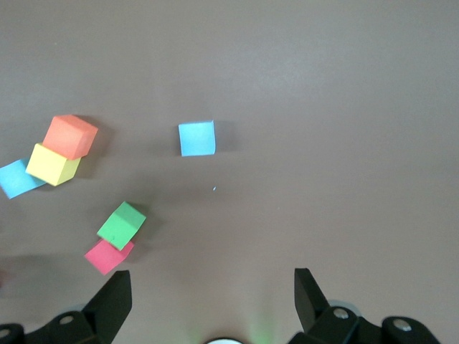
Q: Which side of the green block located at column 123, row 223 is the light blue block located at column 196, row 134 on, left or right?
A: right
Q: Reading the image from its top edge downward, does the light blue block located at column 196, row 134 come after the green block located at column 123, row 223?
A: no
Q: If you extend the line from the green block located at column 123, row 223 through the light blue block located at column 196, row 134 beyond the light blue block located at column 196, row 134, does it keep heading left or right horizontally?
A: right
